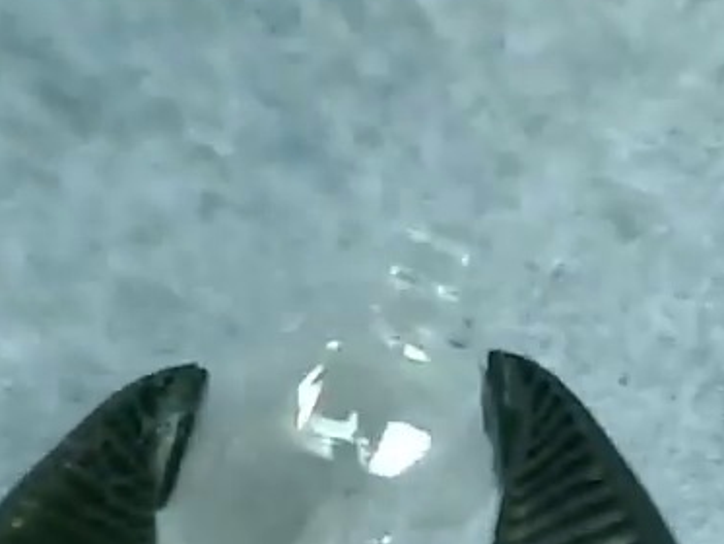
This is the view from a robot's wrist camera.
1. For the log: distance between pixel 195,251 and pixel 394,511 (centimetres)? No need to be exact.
approx. 5 centimetres
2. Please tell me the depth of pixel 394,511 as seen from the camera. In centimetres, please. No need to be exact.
approx. 15 centimetres
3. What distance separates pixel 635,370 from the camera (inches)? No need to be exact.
approx. 6 inches
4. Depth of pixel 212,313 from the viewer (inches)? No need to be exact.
approx. 5 inches
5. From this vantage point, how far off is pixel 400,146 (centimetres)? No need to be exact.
approx. 12 centimetres
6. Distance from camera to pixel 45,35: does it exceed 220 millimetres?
no
